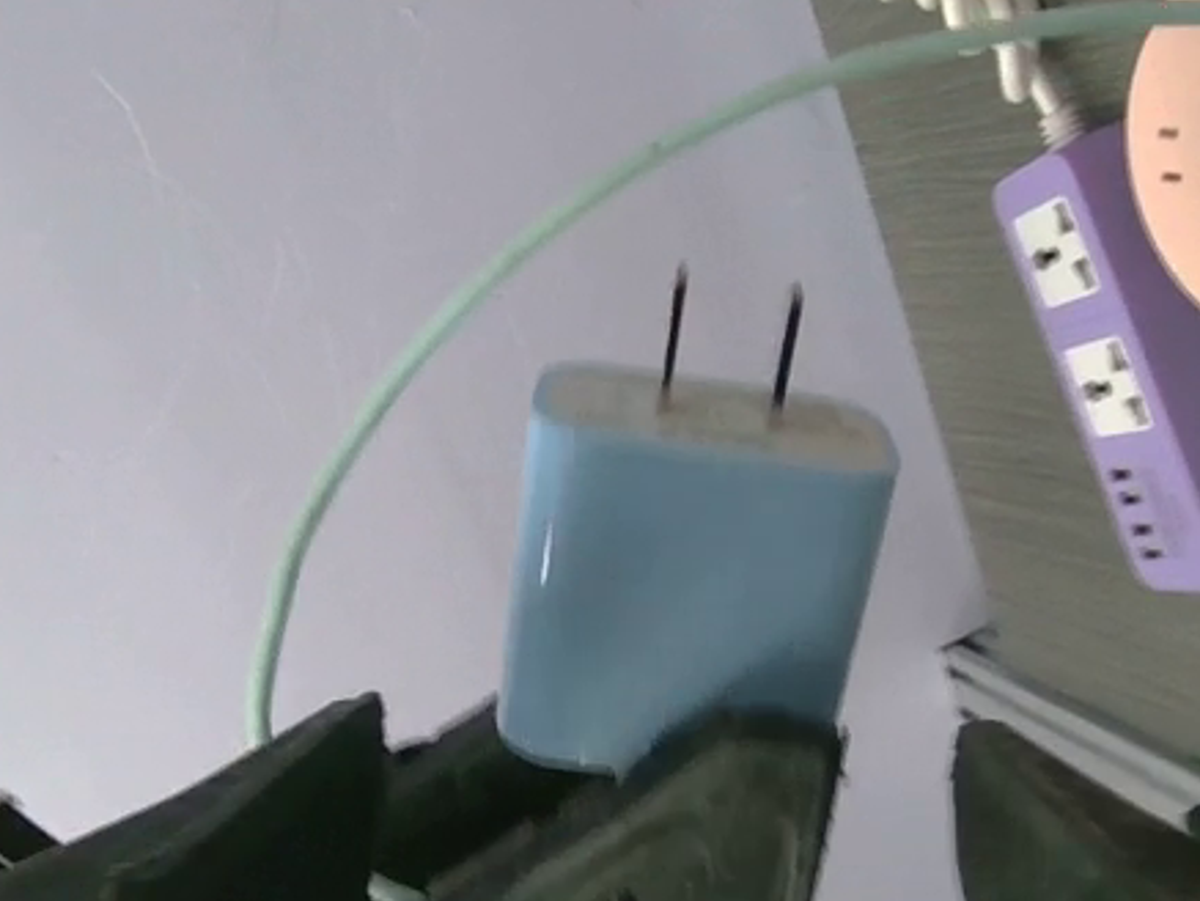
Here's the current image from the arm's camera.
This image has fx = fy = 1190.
Query: Work out how far the pale blue plug @ (704, 498) is from the camera's viewpoint.
Result: approx. 129 mm
Query: I'm curious how wide the pale blue plug @ (704, 498) is.
Result: approx. 40 mm
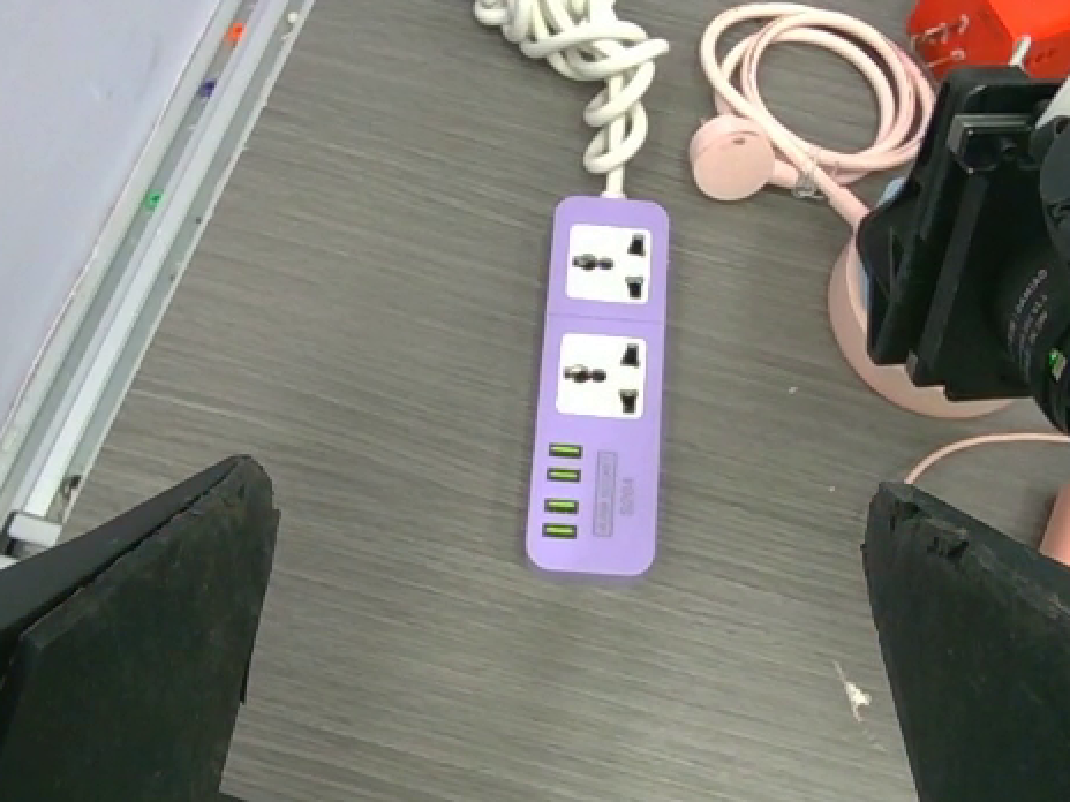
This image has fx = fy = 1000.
Query: Work out how far the purple power strip @ (596, 448) is from the camera's viewpoint.
Result: approx. 387 mm
Query: I'm curious how wide the purple power strip @ (596, 448) is.
Result: approx. 48 mm
